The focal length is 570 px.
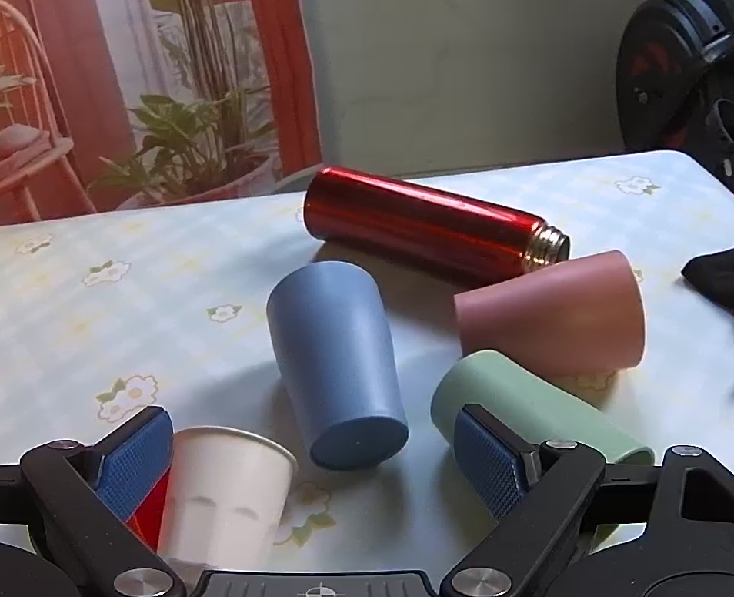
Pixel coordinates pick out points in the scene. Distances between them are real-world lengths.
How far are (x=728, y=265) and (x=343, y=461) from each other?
321 mm

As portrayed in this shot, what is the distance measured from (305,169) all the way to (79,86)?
50.6cm

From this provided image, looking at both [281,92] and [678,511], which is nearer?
[678,511]

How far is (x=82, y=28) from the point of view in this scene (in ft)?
2.56

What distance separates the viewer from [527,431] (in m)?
0.24

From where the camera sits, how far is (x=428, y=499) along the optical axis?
0.28 meters

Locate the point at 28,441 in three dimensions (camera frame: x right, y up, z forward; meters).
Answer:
(-0.221, -0.097, 0.324)

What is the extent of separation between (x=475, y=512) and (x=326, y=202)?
0.25 m

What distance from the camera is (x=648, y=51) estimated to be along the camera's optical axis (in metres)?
1.09

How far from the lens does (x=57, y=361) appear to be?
1.258ft

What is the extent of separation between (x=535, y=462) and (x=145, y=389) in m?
0.32

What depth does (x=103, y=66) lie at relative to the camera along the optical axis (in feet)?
2.75

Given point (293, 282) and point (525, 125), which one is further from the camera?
point (525, 125)

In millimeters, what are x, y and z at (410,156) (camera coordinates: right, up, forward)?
(119, 375, 1499)

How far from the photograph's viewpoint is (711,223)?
445 mm

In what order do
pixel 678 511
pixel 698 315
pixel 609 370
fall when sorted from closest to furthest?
pixel 678 511 → pixel 609 370 → pixel 698 315

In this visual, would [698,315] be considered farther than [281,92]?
No

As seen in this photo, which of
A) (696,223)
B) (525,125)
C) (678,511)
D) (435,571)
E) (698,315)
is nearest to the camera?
(678,511)

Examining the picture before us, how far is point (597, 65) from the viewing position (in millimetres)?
1348

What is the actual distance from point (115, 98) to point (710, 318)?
3.041ft

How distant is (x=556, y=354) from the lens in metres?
0.30

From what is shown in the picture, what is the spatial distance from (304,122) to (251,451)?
0.98 meters

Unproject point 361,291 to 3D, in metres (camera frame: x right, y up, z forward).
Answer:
(-0.003, 0.004, 0.325)
